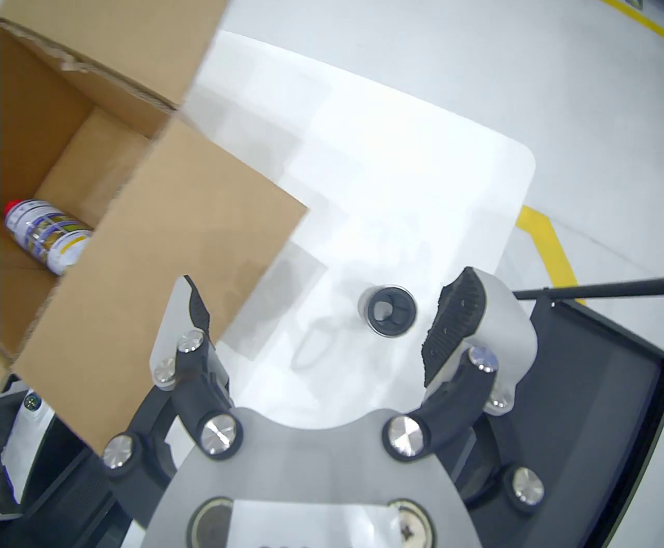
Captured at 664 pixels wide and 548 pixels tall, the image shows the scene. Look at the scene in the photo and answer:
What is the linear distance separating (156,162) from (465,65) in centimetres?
142.7

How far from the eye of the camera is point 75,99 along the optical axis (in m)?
0.329

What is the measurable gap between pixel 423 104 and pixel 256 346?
1.333 ft

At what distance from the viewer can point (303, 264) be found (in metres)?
0.322

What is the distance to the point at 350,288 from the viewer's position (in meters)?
0.315

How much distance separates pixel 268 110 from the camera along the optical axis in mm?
349

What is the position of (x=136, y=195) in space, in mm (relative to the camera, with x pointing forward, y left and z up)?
(172, 133, 48)

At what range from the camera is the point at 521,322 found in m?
0.077

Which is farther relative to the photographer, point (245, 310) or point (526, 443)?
point (526, 443)

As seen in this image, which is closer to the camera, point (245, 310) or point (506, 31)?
point (245, 310)

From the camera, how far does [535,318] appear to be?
496 mm

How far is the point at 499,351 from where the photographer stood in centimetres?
7.4

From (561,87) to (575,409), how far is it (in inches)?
53.87

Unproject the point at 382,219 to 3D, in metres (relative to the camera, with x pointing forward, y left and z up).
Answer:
(0.322, -0.077, 0.058)

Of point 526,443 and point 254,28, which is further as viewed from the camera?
point 254,28

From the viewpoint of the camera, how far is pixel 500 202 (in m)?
0.317

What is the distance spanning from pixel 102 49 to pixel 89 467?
3.043ft
